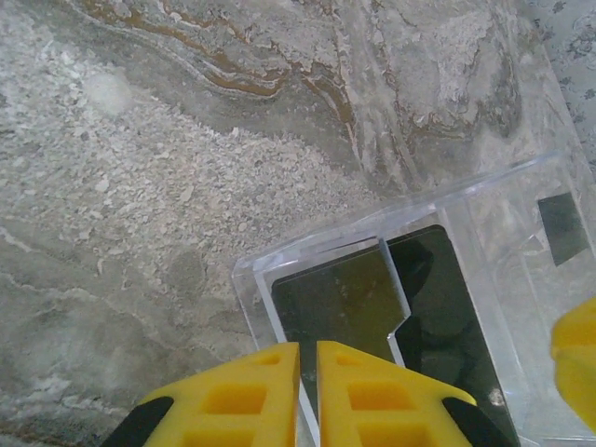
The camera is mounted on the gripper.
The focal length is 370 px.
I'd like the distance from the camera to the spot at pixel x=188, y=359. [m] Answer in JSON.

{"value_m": 0.100}

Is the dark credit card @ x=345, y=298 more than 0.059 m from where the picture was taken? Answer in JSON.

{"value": true}

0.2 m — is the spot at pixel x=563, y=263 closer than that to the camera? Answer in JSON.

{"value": false}

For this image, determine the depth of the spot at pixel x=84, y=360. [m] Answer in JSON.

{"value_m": 0.085}

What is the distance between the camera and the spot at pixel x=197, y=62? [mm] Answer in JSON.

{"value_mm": 122}

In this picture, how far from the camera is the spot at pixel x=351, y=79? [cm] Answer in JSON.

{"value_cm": 17.2}

